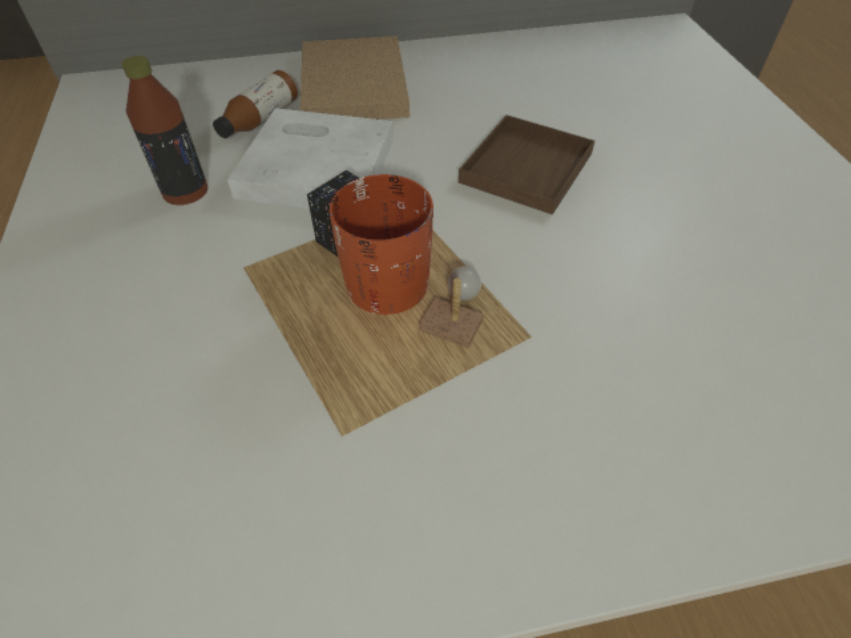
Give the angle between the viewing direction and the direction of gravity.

around 40°

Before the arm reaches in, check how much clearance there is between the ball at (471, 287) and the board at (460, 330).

around 9 mm

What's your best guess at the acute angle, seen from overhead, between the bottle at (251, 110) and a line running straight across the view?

around 58°

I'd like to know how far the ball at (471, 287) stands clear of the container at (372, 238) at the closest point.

around 23 mm

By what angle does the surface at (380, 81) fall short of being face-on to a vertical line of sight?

around 0°

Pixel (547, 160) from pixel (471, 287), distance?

around 313 mm

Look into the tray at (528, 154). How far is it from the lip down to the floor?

around 20 mm

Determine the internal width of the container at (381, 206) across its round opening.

around 105 mm

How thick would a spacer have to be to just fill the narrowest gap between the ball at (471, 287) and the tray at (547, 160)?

around 171 mm

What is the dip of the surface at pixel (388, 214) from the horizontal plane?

around 88°

